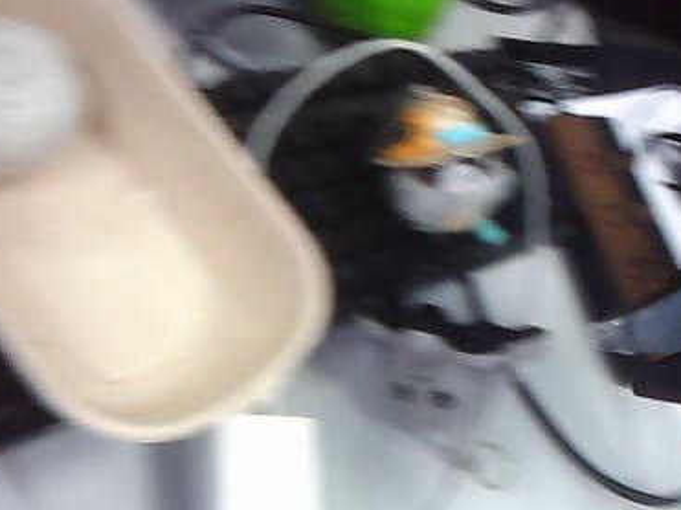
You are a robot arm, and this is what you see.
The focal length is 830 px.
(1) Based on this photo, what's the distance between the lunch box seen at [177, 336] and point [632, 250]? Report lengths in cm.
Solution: Around 32.8 cm.
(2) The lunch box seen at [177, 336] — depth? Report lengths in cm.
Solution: Around 34.1 cm.
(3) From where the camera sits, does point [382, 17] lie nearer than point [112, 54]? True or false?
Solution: False.
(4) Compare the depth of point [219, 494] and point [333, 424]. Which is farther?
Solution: Point [333, 424].
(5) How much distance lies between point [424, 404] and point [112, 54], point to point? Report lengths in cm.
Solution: Around 22.4 cm.
